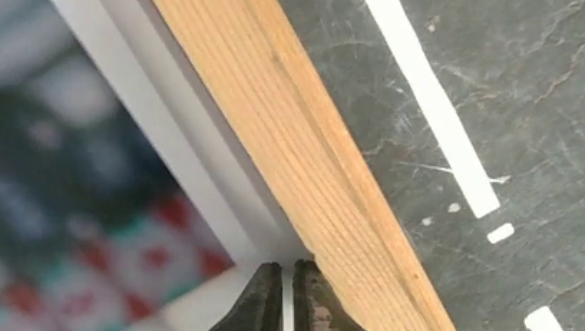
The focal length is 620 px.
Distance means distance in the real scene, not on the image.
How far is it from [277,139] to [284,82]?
0.041 ft

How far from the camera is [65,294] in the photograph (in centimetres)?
14.2

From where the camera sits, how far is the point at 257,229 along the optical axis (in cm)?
14.0

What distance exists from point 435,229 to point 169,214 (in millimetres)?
65

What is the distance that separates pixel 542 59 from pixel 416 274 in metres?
0.06

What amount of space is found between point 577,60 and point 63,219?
122 mm

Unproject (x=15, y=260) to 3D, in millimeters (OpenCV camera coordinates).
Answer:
(-62, 21, 138)

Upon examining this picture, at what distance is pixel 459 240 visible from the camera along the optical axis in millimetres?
155

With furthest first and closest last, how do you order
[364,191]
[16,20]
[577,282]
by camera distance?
[577,282], [364,191], [16,20]

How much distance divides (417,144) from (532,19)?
0.04 meters

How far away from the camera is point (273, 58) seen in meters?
0.13

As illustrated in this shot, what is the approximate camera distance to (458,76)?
0.465 feet

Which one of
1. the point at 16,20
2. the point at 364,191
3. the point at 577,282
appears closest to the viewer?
the point at 16,20

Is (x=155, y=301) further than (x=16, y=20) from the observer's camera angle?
Yes

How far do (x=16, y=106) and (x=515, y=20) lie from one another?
0.11 metres

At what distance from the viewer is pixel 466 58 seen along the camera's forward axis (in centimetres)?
14.1

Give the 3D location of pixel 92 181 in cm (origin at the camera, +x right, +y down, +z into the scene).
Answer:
(-4.3, 0.4, 13.3)

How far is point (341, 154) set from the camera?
0.14 m

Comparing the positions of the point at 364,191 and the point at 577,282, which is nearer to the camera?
the point at 364,191

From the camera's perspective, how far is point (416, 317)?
153 millimetres

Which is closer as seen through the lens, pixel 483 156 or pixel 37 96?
pixel 37 96

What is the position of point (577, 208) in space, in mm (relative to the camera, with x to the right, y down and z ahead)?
(72, 11, 156)

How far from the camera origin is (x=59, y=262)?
13.9cm
